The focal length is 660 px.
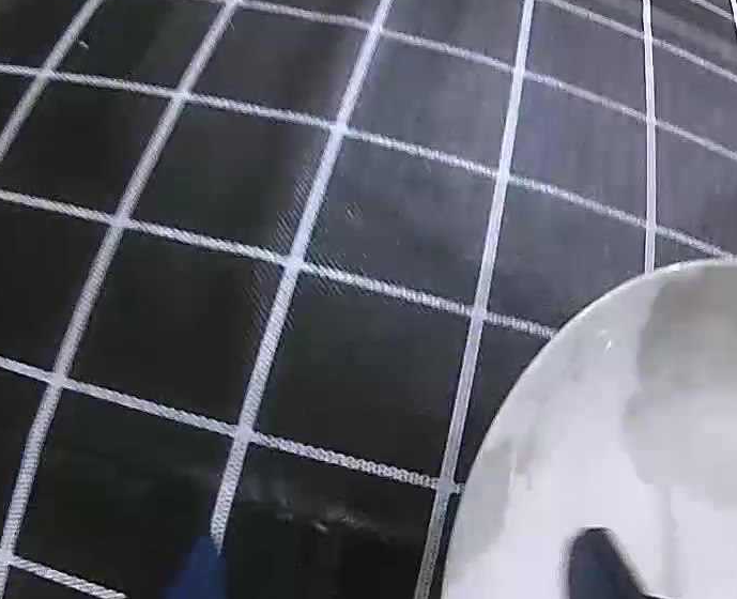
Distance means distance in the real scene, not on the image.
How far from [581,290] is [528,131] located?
0.058 metres

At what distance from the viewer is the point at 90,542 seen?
0.140m

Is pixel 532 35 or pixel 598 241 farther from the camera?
pixel 532 35

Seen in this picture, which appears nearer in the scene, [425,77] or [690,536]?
[690,536]

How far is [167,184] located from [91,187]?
23mm

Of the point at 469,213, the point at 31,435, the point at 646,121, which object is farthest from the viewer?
the point at 646,121

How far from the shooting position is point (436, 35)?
0.219m

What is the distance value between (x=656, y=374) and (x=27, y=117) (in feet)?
0.666

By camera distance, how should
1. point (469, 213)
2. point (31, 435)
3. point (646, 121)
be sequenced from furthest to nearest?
point (646, 121)
point (469, 213)
point (31, 435)

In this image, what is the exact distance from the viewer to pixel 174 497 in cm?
14.7

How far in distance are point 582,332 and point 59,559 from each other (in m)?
0.135

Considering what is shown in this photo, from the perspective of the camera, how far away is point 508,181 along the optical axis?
0.196 m

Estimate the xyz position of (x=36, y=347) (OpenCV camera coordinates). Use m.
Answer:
(-0.088, 0.011, 0.157)

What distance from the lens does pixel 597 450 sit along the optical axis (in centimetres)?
15.3

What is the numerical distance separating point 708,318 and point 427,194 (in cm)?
8.7

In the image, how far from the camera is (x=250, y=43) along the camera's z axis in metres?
0.206

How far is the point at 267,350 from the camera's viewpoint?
6.50 inches

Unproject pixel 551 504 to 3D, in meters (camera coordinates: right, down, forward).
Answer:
(0.043, 0.047, 0.144)

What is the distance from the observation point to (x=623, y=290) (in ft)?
0.475

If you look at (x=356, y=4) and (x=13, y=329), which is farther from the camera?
(x=356, y=4)

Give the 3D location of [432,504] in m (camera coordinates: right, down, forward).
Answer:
(0.016, 0.050, 0.155)

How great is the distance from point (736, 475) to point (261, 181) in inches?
6.30

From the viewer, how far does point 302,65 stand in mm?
205
